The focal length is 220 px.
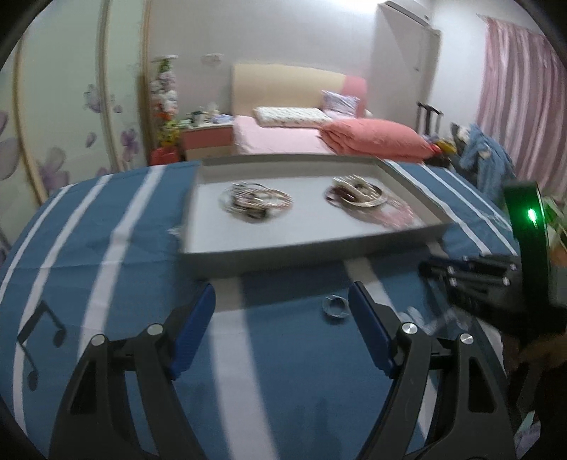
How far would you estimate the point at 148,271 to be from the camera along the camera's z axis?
17.8cm

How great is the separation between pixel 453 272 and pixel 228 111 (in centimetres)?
222.5

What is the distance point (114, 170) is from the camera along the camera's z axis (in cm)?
113.1

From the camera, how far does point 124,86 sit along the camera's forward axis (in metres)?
1.02

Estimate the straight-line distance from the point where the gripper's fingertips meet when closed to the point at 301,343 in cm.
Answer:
5.2

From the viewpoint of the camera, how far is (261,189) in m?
0.30

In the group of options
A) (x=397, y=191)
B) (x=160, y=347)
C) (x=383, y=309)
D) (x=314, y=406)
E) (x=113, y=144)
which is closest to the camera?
(x=160, y=347)

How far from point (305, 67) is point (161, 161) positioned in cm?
167.0

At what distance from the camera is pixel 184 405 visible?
0.10m

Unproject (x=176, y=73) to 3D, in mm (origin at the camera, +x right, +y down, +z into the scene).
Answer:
(-1001, -1482, 1470)

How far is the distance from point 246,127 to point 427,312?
173.2cm

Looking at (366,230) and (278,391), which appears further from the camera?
(366,230)

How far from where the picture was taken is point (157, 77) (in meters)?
1.31

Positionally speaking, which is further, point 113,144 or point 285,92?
point 285,92

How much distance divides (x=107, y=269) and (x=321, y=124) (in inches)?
74.51

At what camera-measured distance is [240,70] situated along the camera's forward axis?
1.60 metres

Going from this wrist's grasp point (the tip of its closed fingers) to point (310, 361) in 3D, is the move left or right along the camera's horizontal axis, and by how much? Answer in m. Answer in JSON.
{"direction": "right", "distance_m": 0.020}

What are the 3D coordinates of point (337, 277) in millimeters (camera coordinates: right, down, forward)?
(50, 44, 194)

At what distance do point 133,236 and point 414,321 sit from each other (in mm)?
305

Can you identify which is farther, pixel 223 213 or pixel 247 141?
pixel 247 141

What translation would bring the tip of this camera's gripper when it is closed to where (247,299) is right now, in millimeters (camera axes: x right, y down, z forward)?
(-28, 21, 39)

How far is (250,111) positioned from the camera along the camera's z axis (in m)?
1.87

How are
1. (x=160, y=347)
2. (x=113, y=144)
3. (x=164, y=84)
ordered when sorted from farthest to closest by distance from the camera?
1. (x=164, y=84)
2. (x=113, y=144)
3. (x=160, y=347)

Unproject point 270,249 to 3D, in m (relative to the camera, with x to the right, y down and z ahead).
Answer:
(-0.009, 0.014, 0.171)

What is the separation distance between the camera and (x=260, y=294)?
0.574ft

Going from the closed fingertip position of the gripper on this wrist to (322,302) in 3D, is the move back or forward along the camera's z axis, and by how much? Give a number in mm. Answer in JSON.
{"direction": "forward", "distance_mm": 42}

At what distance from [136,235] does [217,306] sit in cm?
14.0
